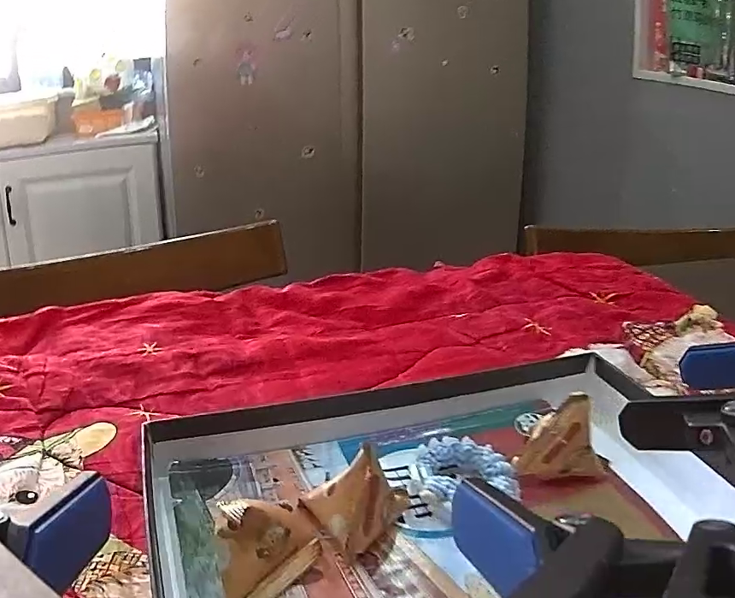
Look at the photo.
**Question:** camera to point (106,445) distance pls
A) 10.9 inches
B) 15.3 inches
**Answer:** B) 15.3 inches

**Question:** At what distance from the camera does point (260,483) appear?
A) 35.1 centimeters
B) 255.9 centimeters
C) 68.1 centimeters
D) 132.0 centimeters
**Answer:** A) 35.1 centimeters

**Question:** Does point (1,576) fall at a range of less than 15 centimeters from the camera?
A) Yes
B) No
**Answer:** A) Yes

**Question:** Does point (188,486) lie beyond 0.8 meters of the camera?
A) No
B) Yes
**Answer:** A) No

